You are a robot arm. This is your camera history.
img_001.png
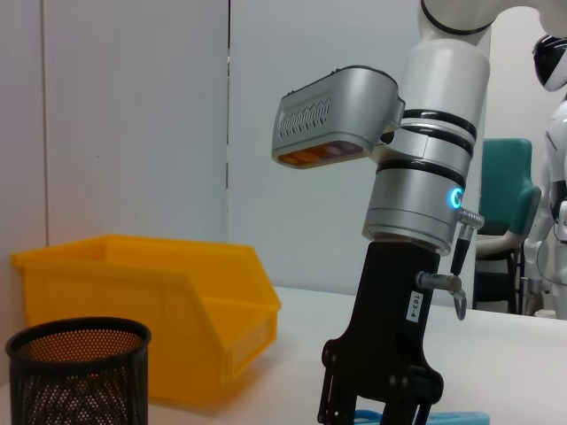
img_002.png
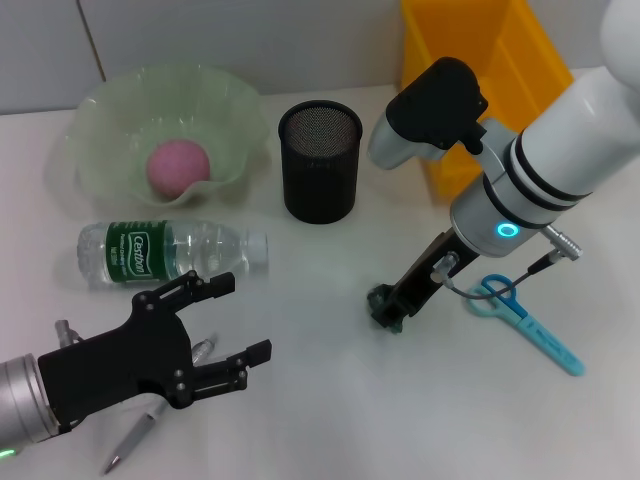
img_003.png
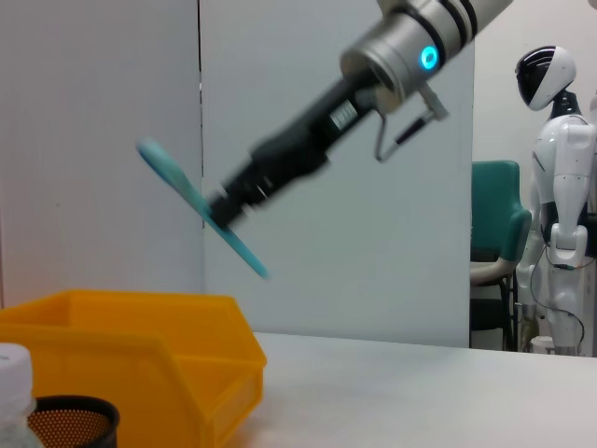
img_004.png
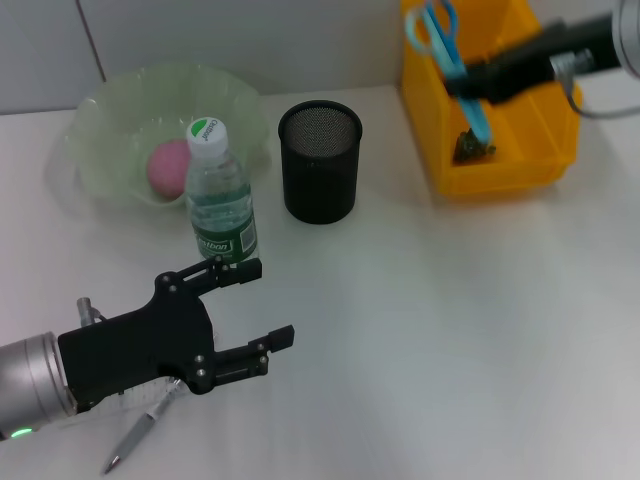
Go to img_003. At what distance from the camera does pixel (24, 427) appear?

Around 7.2 inches.

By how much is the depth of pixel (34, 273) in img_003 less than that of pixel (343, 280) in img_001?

12.3 inches.

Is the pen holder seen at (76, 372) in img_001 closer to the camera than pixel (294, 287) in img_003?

Yep.

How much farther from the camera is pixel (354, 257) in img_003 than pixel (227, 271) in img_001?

10.2 inches.

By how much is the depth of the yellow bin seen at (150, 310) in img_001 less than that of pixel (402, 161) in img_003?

13.4 inches.

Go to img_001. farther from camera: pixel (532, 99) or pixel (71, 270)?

Pixel (532, 99).

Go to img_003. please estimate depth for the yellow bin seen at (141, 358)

Around 16.7 inches.

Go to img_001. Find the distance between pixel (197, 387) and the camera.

Around 17.9 inches.

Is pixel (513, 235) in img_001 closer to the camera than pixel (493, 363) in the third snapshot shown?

Nope.

